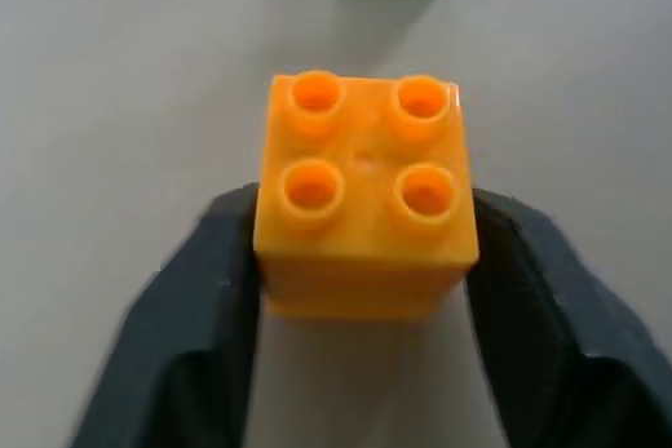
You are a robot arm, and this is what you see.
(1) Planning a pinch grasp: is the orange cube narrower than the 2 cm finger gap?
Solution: No.
